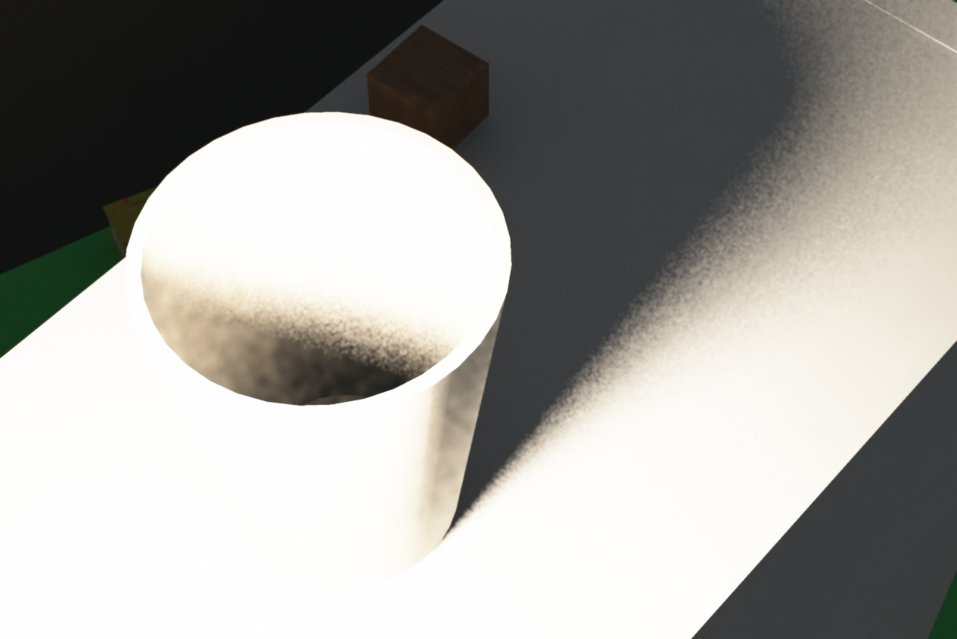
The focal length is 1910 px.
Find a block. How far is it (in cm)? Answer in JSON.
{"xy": [431, 87], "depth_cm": 49.5}
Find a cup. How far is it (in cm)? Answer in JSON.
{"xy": [326, 316], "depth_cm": 44.2}
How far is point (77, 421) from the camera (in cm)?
46.3
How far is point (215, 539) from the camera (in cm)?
44.4
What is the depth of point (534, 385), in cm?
46.8
